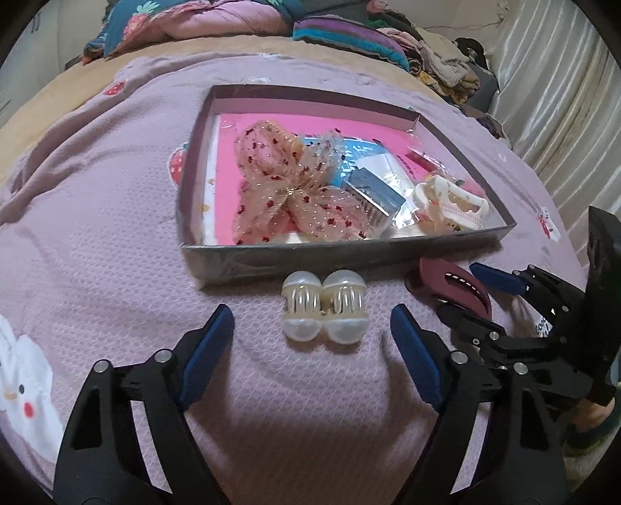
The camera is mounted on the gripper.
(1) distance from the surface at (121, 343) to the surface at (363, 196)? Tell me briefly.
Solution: About 175 millimeters.
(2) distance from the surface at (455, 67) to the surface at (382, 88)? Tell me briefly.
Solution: About 1416 millimeters.
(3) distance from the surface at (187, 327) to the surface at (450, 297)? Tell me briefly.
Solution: About 163 millimeters.
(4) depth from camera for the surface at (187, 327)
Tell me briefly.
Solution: Approximately 109 millimeters.
